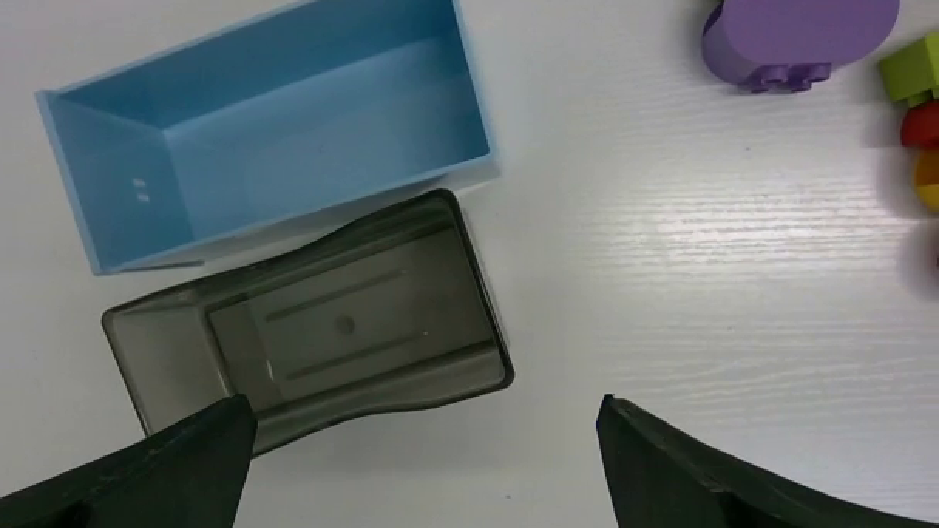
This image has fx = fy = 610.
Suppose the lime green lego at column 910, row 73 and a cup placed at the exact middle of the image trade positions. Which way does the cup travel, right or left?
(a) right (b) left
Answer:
(a) right
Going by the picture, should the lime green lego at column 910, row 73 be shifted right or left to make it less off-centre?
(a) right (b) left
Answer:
(b) left
